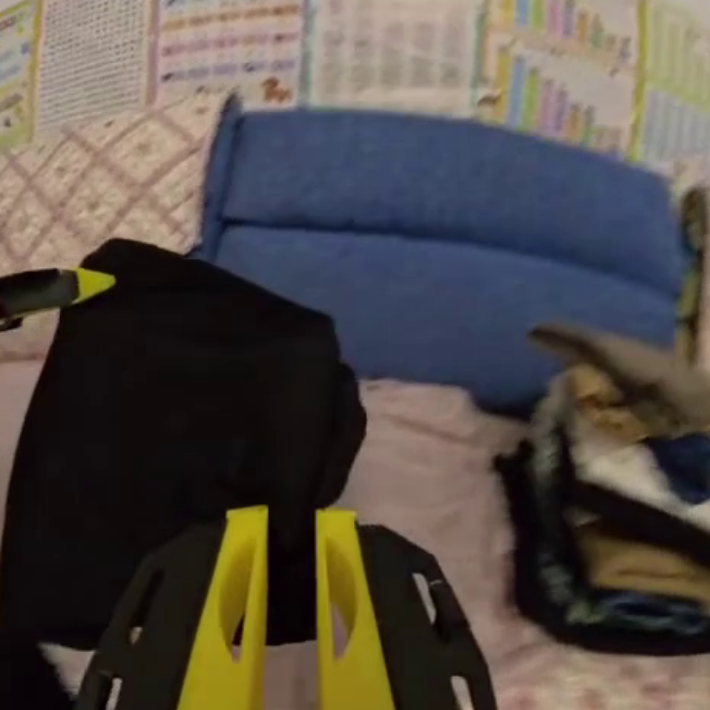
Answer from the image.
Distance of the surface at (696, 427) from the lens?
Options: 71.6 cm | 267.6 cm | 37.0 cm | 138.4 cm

37.0 cm

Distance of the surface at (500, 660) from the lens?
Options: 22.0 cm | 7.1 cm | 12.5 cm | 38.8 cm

38.8 cm

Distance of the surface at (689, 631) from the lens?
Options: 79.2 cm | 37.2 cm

37.2 cm

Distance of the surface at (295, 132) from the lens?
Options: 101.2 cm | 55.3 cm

101.2 cm

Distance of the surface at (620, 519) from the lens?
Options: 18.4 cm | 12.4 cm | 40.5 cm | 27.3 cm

40.5 cm

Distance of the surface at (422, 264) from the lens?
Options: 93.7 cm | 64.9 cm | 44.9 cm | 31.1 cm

93.7 cm

